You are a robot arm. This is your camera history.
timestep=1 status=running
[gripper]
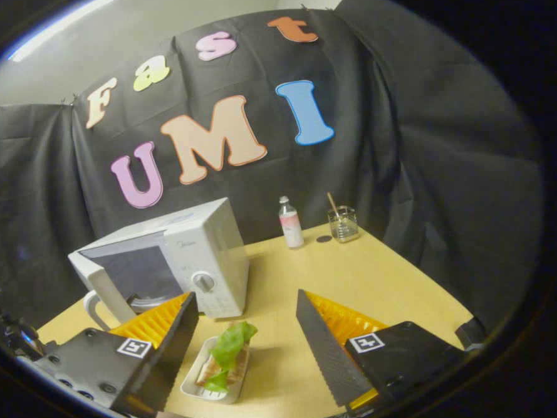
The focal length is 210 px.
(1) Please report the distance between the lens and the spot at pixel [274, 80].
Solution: Approx. 63.7 cm
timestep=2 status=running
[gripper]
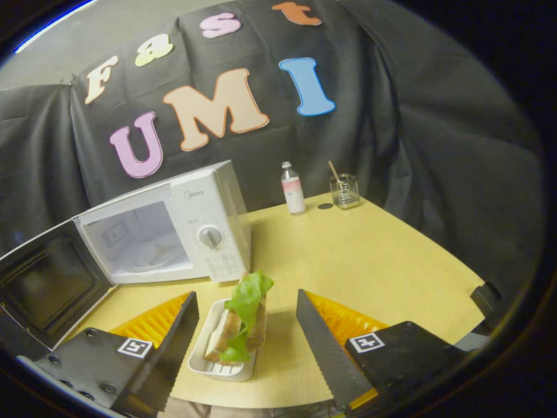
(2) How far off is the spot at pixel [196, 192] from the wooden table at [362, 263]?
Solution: Approx. 34.4 cm
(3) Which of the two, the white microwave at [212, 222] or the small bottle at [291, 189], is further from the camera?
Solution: The small bottle
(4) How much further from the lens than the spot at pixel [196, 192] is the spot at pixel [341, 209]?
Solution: Approx. 32.2 cm
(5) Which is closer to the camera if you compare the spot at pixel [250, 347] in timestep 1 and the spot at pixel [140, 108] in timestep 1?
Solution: The spot at pixel [250, 347] in timestep 1
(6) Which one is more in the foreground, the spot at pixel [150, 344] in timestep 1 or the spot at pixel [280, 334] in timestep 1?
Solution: The spot at pixel [150, 344] in timestep 1
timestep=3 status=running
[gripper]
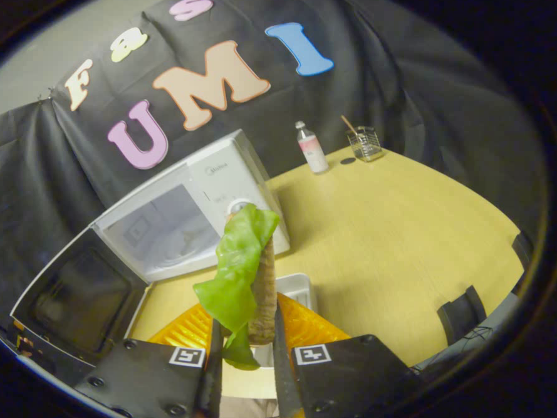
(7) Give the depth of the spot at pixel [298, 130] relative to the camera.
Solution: Approx. 57.1 cm
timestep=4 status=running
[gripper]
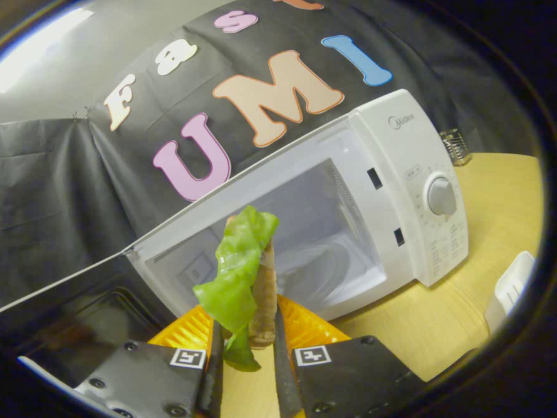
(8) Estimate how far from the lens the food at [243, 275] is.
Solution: Approx. 10.1 cm
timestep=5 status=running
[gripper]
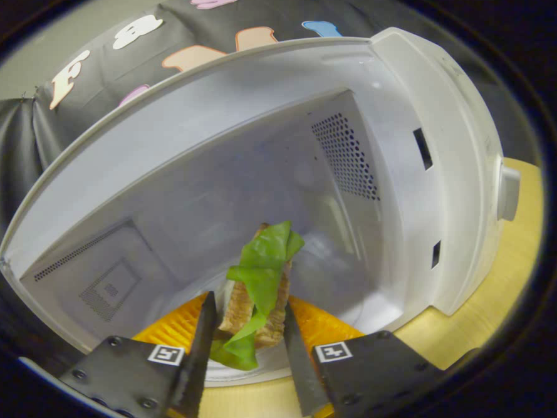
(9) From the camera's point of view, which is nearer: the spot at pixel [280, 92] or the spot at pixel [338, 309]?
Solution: The spot at pixel [280, 92]
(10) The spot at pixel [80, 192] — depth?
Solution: Approx. 5.3 cm
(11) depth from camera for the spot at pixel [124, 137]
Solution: Approx. 5.3 cm
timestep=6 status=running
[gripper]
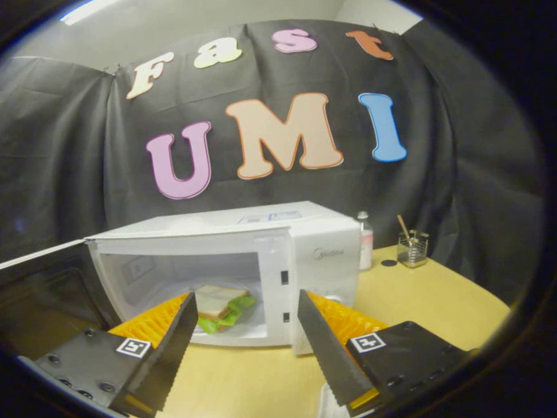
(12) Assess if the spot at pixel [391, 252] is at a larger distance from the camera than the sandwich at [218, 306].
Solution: Yes
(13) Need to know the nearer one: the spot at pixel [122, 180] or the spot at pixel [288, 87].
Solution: The spot at pixel [288, 87]
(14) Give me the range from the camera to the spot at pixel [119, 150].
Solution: Approx. 68.1 cm
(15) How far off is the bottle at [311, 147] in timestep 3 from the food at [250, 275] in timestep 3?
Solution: Approx. 54.8 cm
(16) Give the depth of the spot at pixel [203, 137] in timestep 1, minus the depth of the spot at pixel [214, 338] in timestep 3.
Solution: 60.7 cm
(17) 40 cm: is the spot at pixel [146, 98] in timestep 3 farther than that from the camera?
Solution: Yes
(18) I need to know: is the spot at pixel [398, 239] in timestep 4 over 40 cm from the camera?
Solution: No
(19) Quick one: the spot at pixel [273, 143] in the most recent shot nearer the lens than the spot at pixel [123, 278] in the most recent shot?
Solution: No
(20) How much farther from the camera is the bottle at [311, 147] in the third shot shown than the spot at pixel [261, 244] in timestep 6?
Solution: 34.8 cm
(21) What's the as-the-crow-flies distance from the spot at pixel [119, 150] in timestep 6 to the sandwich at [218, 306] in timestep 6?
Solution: Approx. 90.6 cm
